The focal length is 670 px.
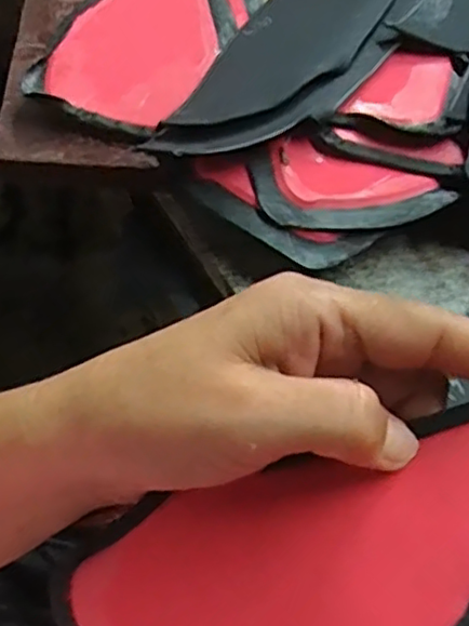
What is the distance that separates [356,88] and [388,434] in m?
0.229

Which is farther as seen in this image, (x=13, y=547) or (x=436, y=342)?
(x=13, y=547)

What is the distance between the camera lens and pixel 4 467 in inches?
7.94

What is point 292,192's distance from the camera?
0.344 metres

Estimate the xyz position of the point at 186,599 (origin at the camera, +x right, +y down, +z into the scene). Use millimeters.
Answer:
(-14, 87, 195)

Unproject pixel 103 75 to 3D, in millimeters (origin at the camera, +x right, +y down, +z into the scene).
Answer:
(-71, -127, 373)

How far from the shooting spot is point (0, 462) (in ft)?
0.659

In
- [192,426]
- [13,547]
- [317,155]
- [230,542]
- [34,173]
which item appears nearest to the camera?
[192,426]

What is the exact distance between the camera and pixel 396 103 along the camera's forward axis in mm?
364

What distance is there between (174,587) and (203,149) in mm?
219

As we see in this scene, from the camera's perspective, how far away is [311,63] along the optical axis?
1.164 feet

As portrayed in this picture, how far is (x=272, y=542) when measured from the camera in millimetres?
192

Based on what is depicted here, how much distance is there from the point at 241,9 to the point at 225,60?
0.055 m

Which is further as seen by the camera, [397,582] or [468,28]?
[468,28]

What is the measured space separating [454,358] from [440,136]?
0.658 feet

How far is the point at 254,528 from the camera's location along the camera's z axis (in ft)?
0.640

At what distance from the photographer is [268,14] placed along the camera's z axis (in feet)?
1.292

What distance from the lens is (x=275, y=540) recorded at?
19.2 centimetres

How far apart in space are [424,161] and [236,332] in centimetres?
21.0

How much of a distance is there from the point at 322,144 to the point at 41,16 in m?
0.187

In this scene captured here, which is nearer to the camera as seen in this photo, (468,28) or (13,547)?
(13,547)

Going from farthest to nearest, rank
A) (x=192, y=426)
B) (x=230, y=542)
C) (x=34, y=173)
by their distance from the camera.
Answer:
(x=34, y=173)
(x=230, y=542)
(x=192, y=426)

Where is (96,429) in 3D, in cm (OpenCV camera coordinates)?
(-3.8, 3.3, 18.3)
